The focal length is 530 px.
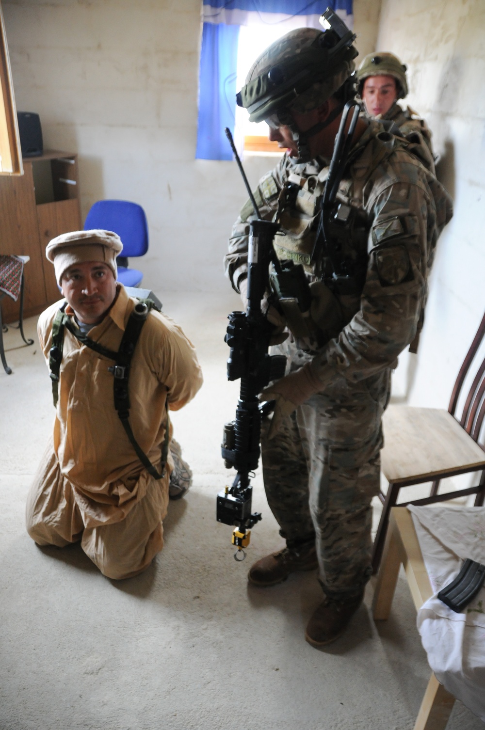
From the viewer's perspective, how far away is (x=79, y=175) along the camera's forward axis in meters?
4.29

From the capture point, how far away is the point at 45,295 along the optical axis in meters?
4.03

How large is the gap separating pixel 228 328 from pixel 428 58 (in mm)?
2413

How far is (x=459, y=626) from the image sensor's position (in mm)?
1151

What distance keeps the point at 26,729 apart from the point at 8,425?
1.60 meters

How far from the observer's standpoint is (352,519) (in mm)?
1532

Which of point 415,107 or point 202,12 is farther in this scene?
point 202,12

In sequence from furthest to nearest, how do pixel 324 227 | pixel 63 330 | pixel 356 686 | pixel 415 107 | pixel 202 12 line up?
1. pixel 202 12
2. pixel 415 107
3. pixel 63 330
4. pixel 356 686
5. pixel 324 227

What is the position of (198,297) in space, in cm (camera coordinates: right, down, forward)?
(-38, -57, 454)

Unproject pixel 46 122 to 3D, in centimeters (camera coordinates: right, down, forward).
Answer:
(-153, -189, 415)

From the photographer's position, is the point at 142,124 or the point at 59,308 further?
the point at 142,124

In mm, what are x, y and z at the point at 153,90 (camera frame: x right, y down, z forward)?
(-685, -2098, 4066)

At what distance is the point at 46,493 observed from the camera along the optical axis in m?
1.99

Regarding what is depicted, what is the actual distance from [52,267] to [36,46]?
1.65m

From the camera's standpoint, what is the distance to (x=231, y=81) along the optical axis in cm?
393

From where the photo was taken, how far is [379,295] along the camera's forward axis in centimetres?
116

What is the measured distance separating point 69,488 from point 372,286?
136 cm

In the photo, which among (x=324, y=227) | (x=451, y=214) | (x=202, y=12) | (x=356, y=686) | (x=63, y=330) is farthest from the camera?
(x=202, y=12)

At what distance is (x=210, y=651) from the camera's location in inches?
63.2

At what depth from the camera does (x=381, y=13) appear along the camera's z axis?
3818 mm

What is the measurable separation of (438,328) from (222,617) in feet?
5.43

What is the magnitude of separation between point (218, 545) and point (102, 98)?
3.56 metres

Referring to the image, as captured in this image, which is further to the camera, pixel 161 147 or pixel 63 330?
pixel 161 147
